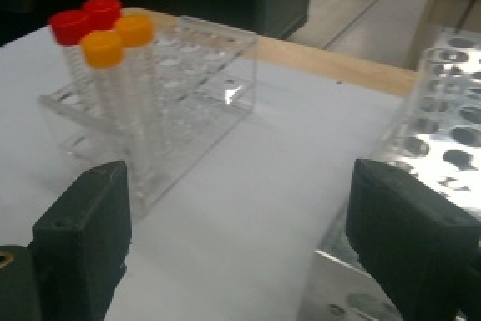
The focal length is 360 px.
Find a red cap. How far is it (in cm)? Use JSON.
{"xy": [104, 7], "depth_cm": 20.1}
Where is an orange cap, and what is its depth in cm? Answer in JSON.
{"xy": [134, 25], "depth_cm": 19.5}
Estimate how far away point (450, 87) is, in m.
0.228
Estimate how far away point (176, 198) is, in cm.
27.1
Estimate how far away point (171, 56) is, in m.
0.280
